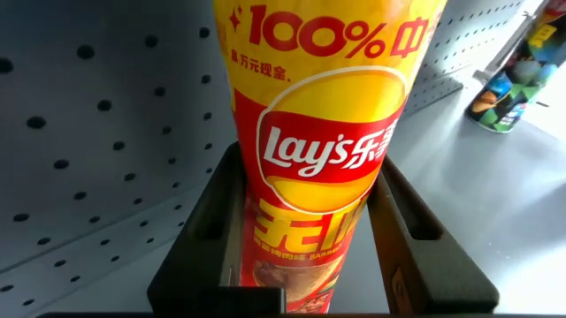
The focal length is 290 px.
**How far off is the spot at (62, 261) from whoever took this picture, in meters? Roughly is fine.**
0.20m.

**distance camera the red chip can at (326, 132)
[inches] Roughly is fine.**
3in.

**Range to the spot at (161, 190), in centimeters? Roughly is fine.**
21cm.

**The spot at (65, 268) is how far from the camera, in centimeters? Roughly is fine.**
20cm.

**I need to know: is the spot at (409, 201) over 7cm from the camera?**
Yep.

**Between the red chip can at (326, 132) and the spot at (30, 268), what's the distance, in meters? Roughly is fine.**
0.22m.

